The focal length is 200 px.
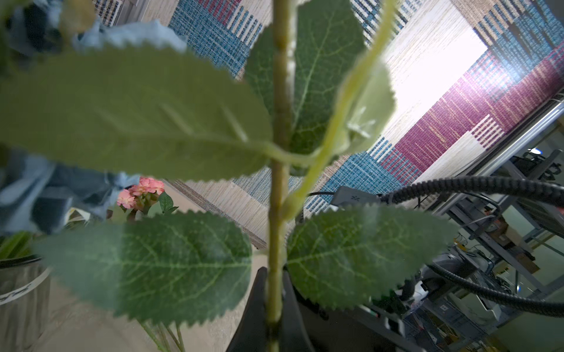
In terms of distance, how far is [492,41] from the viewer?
49.3cm

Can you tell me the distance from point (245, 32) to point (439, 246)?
594 mm

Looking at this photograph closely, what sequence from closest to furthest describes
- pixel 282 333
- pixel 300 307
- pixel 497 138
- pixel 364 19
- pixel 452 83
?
pixel 282 333
pixel 300 307
pixel 364 19
pixel 452 83
pixel 497 138

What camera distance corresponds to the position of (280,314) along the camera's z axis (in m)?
0.069

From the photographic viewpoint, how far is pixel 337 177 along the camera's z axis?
62.6 cm

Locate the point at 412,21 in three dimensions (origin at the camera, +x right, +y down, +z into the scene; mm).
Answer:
(342, -342, 481)

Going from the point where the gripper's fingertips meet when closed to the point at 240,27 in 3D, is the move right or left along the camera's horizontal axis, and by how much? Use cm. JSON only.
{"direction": "left", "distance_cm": 8.5}

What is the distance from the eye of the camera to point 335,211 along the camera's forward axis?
79 millimetres

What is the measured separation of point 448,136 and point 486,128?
10.2 centimetres

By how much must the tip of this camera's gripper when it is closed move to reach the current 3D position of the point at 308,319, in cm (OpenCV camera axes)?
(3.2, 7.5, 8.1)

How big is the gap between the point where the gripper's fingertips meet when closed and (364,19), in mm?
603

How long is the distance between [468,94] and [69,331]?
937 mm

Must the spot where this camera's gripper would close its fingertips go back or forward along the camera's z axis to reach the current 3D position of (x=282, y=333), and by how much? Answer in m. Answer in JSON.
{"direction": "back", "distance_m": 0.034}

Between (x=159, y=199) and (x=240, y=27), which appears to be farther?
(x=240, y=27)

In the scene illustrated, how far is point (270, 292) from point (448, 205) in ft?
2.502

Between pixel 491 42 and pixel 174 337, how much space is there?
3.027 feet

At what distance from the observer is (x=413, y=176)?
2.035ft

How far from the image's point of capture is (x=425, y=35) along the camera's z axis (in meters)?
0.490

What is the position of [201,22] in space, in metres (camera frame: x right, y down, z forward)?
(-0.188, -0.368, 0.522)

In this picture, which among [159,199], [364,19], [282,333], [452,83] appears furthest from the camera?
[452,83]

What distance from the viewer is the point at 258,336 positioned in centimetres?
6.0

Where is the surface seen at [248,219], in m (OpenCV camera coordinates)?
(-0.086, 0.159, 0.692)

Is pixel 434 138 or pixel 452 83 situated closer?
pixel 452 83

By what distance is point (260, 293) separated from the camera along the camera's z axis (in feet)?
0.256

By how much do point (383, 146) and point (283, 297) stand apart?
0.620m

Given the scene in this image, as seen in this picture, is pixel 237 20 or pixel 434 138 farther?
pixel 434 138

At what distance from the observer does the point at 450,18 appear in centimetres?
47.9
